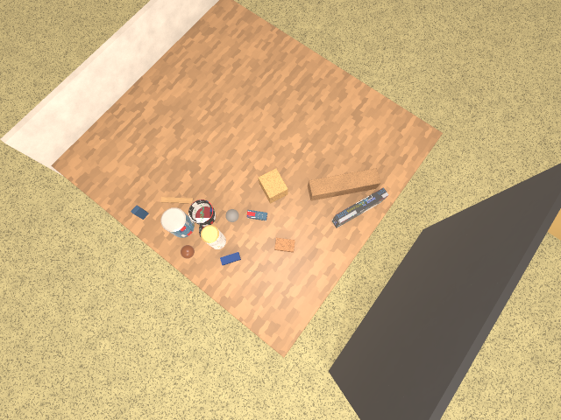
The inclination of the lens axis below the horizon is 75°.
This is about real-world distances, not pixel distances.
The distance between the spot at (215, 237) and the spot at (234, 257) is 13.2 centimeters.
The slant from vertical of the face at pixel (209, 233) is 90°.
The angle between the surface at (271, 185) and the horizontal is 0°.
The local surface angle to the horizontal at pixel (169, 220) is 0°.
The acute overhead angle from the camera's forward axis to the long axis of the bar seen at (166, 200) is 88°.
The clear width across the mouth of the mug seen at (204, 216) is 7.3 centimeters.
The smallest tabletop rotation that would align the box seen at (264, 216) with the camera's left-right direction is 9°.
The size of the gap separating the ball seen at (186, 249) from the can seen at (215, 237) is 5.0 centimeters.
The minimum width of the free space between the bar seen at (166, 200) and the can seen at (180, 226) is 4.3 centimeters.
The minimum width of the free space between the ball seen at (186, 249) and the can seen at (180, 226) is 3.0 centimeters.
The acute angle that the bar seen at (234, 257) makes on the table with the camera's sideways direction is 18°.
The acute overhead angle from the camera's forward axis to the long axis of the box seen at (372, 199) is 60°.
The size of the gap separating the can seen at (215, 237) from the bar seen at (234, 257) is 2.9 centimeters.
